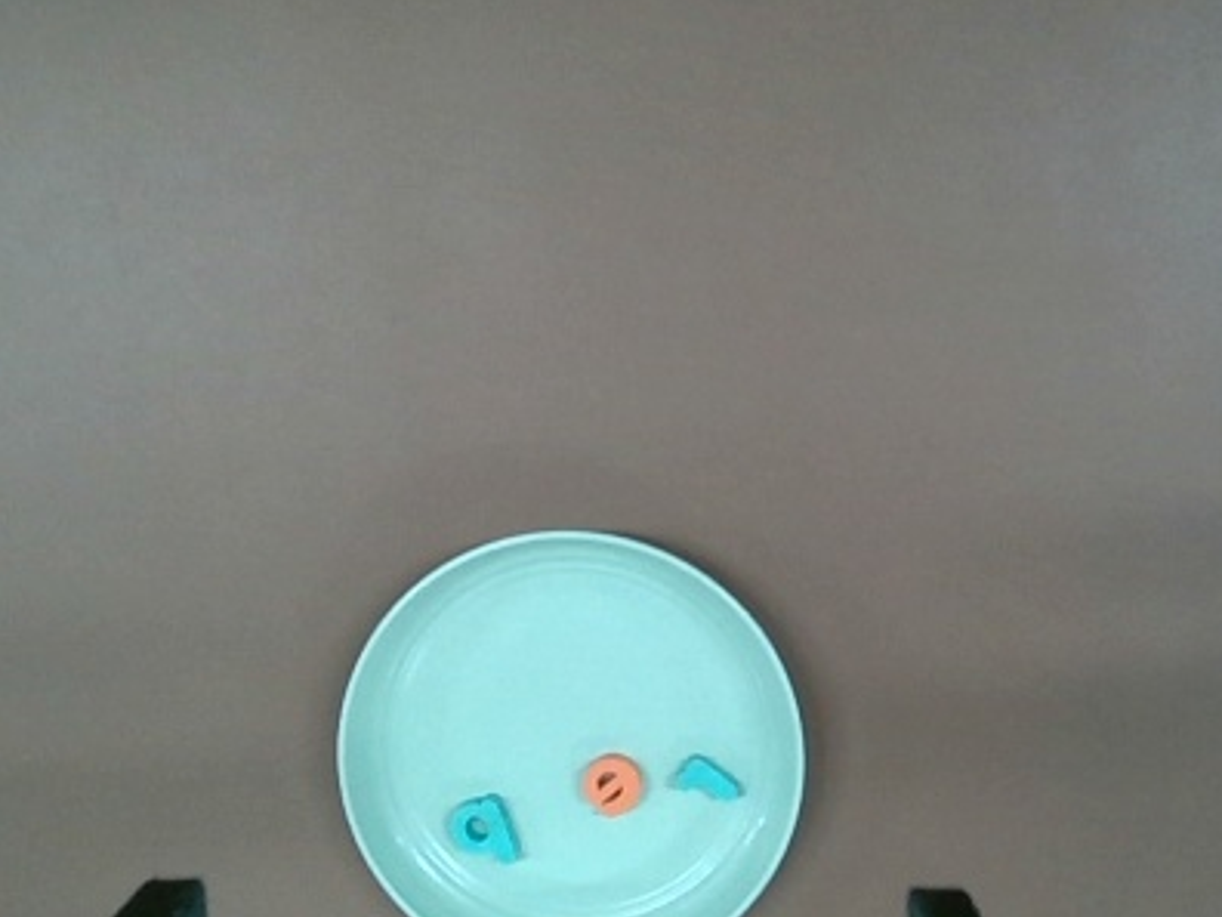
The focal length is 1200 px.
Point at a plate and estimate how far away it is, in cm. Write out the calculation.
Pixel: (572, 730)
Edge pixels: (340, 756), (803, 756)
Size in pixels = 803 - 340 = 463 px
Actual size ≈ 19.7 cm
Distance from the camera = focal length × actual size / size in pixels = 1200 × 19.7 / 463 = 51.1 cm
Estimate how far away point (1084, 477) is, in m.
0.503
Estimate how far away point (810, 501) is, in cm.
51.0
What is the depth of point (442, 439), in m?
0.514
